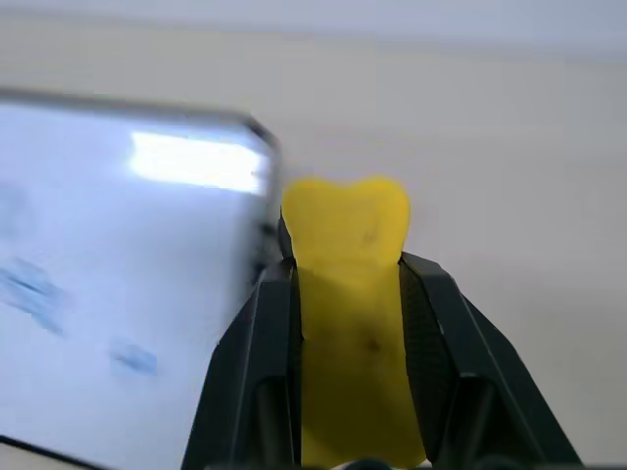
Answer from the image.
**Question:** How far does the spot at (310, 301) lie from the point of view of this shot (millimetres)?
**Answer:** 92 mm

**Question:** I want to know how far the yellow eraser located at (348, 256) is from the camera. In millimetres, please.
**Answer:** 95 mm

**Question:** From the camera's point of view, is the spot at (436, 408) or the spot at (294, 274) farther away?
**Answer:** the spot at (294, 274)

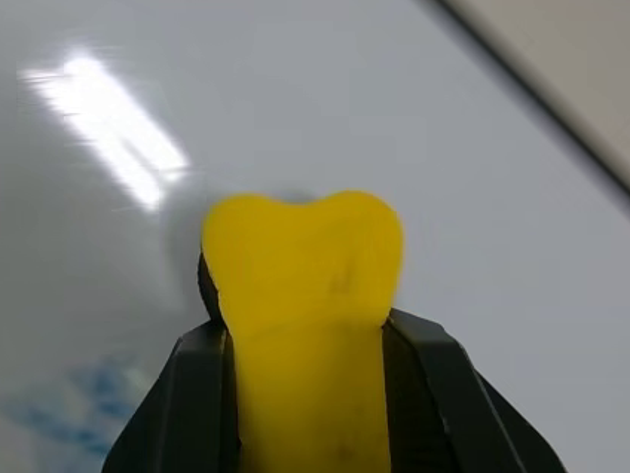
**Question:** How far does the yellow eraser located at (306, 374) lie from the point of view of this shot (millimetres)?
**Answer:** 87 mm

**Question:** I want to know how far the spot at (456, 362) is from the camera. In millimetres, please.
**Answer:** 77 mm

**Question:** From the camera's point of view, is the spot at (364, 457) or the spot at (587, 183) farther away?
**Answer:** the spot at (587, 183)

